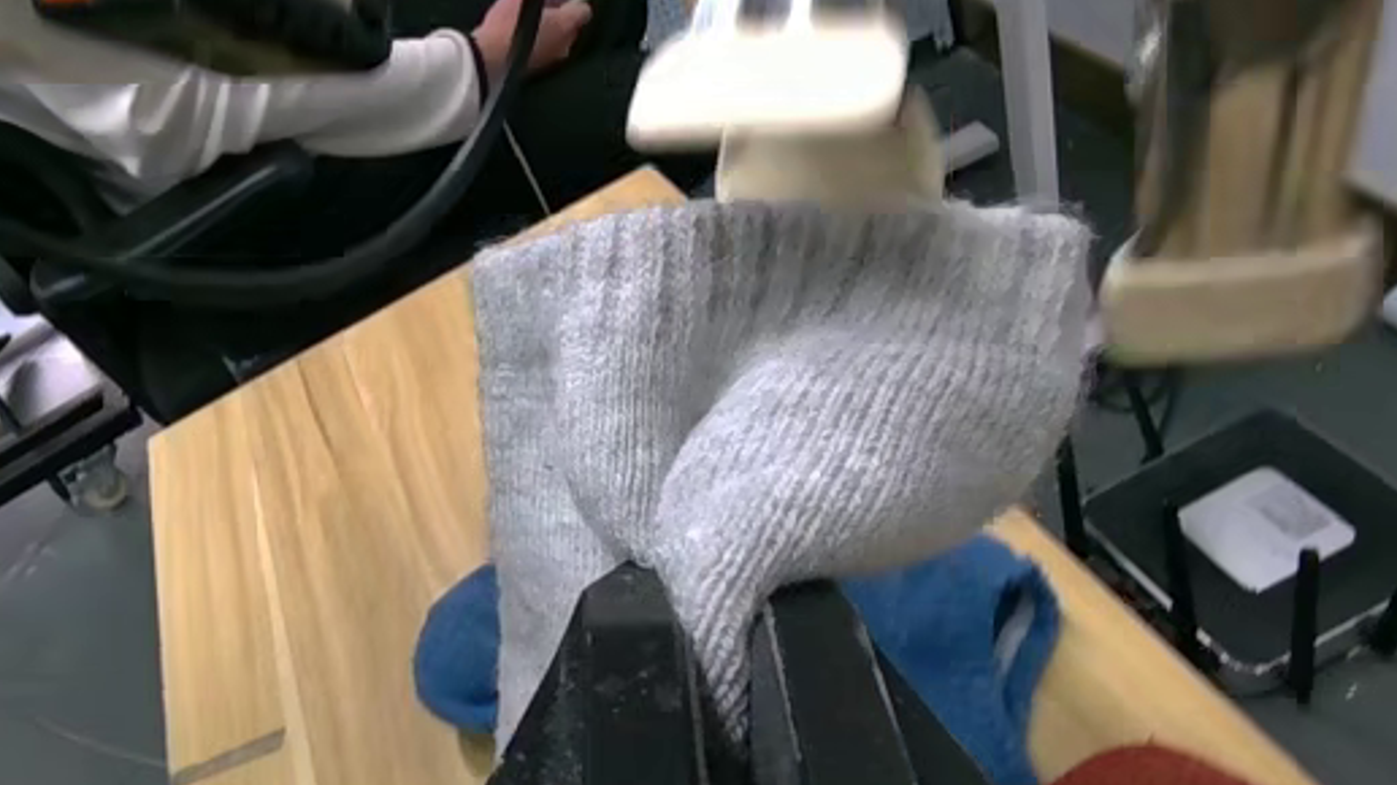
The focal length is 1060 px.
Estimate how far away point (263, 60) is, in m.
0.142
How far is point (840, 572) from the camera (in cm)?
8.7
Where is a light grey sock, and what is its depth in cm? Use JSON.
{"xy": [745, 399], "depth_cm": 9.5}
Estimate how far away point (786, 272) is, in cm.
10.0
